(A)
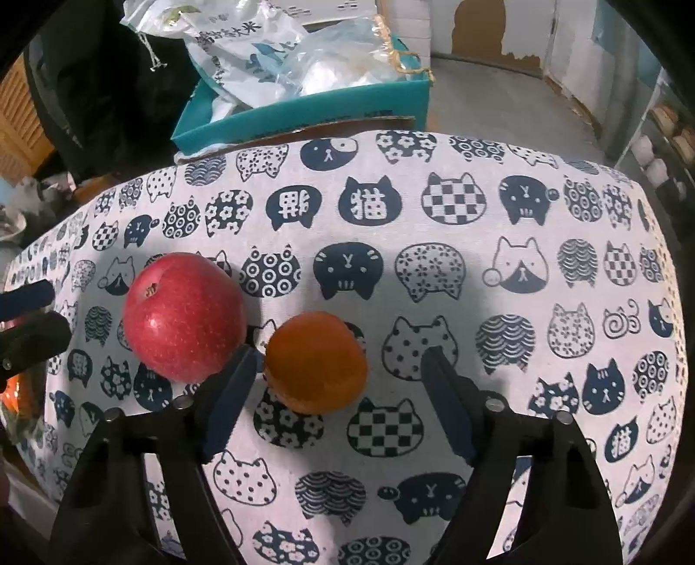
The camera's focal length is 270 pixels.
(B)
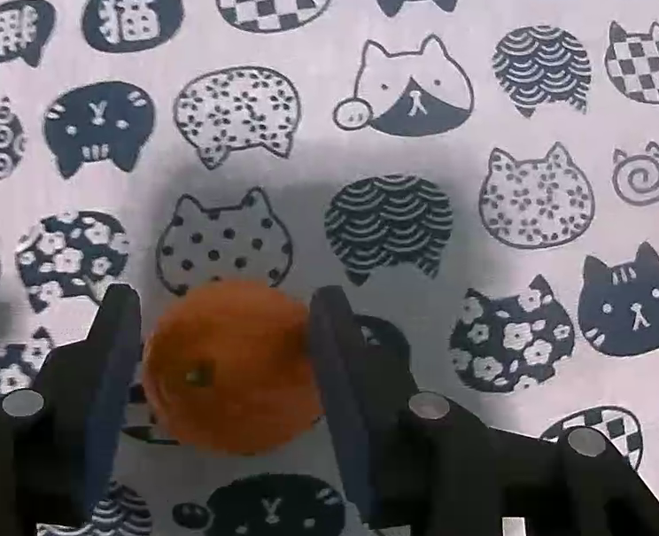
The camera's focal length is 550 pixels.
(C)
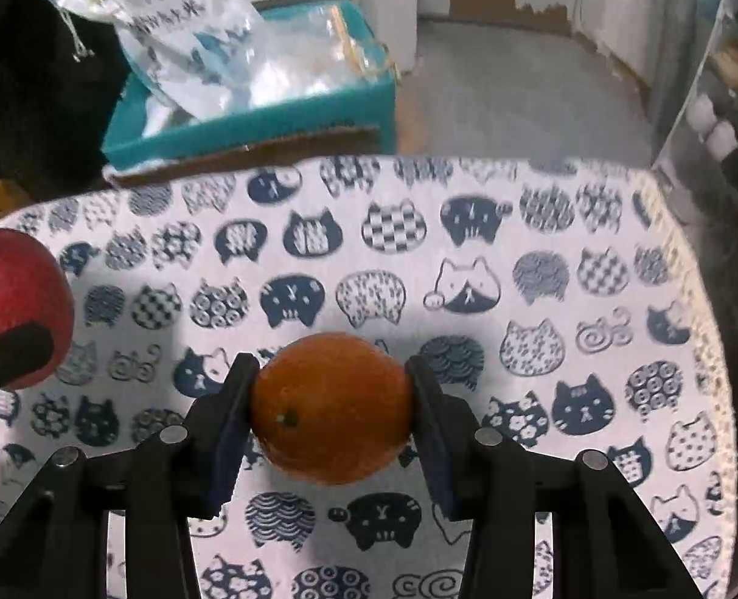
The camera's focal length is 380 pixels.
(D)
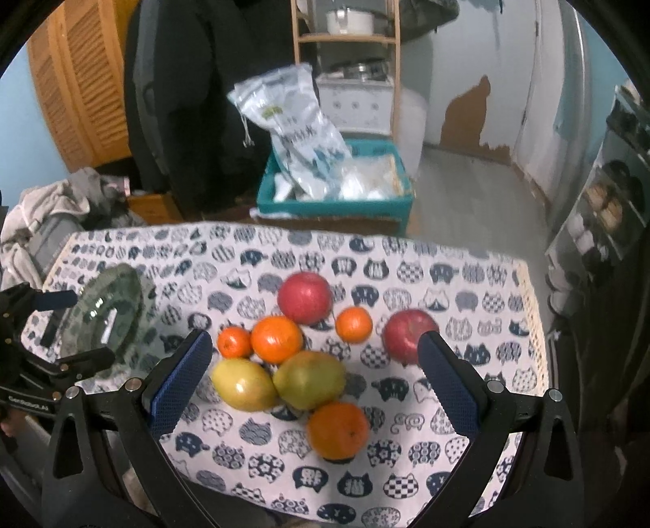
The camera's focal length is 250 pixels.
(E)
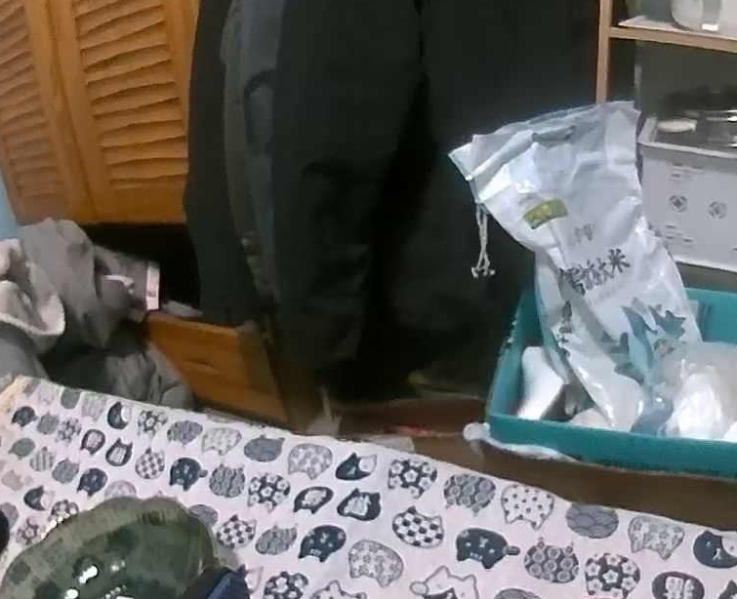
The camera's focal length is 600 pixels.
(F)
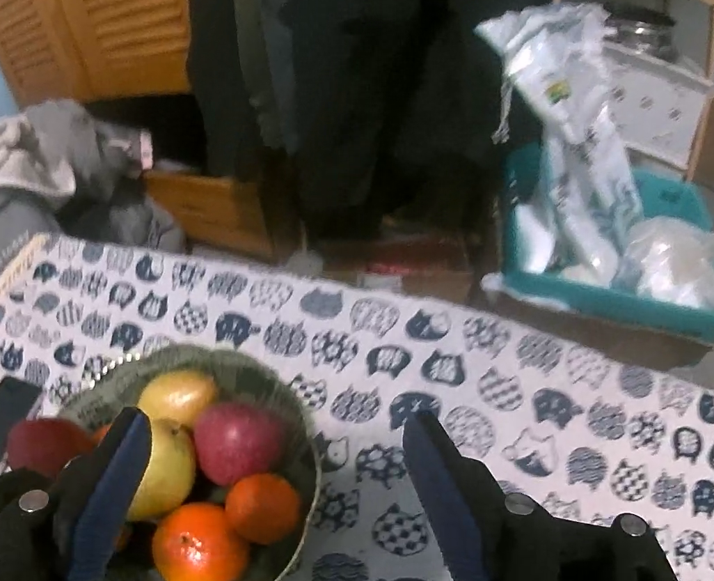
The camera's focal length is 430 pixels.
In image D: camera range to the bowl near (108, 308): 38 cm.
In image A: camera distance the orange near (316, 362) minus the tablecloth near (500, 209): -4 cm.
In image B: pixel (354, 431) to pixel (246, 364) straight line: 3 cm.
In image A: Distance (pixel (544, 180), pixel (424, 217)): 9 cm.
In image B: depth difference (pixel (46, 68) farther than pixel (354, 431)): 8 cm.
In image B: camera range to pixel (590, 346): 16 cm.
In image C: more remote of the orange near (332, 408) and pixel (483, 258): Pixel (483, 258).
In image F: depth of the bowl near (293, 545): 24 cm.
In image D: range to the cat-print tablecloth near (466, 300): 33 cm.
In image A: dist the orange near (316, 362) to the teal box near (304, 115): 29 cm.
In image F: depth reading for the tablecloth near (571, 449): 30 cm.
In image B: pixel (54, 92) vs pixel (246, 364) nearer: Pixel (246, 364).
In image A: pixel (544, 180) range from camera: 13 cm.
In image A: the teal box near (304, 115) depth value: 28 cm.
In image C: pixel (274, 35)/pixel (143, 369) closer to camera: Pixel (143, 369).
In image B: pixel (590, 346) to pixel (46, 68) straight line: 21 cm.
